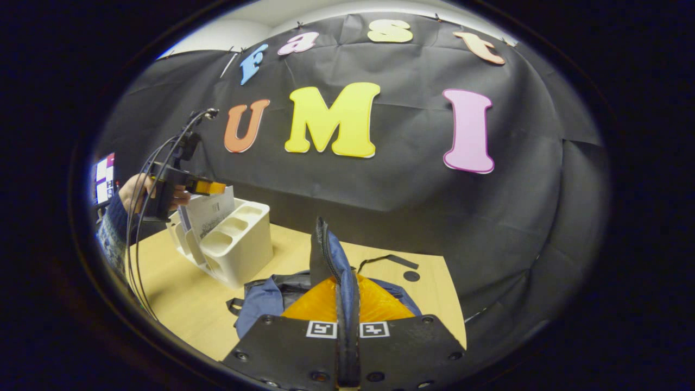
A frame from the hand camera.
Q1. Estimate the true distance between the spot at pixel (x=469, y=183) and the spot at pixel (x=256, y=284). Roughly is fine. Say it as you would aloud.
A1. Sixty-five centimetres.

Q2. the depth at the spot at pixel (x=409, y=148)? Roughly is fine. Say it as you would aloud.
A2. Forty-six centimetres.

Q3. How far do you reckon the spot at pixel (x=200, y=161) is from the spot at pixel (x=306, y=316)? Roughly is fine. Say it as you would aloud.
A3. One hundred thirty-three centimetres.

